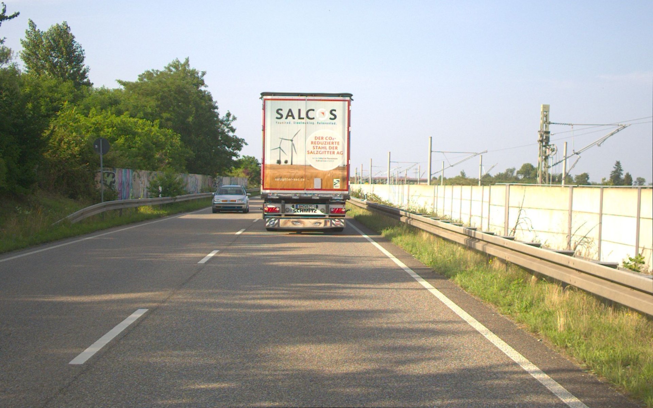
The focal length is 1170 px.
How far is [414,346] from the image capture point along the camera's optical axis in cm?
1097

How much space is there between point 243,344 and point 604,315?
3.60 meters

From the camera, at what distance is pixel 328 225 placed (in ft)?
106

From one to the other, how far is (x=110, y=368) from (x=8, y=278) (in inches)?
344

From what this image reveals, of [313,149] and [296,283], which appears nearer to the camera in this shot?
[296,283]

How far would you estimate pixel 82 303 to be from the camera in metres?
14.5

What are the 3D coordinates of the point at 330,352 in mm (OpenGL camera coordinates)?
(54, -1365, -10494)

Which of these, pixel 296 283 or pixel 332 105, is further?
pixel 332 105

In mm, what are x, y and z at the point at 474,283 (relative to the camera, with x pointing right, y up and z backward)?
(2132, -1175, -16569)

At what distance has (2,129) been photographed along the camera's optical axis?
37.6 metres

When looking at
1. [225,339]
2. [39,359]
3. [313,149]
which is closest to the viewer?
[39,359]

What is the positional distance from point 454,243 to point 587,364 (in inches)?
639

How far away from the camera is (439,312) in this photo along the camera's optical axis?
13.9 m

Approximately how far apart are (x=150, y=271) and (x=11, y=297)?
436 centimetres

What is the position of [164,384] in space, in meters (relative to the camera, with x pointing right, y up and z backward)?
(-1.21, -1.39, -8.83)

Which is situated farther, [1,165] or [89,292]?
[1,165]

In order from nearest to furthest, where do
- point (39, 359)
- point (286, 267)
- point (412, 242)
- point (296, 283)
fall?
point (39, 359)
point (296, 283)
point (286, 267)
point (412, 242)

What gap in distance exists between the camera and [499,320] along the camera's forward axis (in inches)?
514

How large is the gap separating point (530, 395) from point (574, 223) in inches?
1697

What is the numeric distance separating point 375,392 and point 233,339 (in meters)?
3.14

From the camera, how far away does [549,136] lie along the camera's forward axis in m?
56.7

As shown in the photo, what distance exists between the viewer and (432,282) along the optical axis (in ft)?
58.1

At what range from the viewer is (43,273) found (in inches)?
735
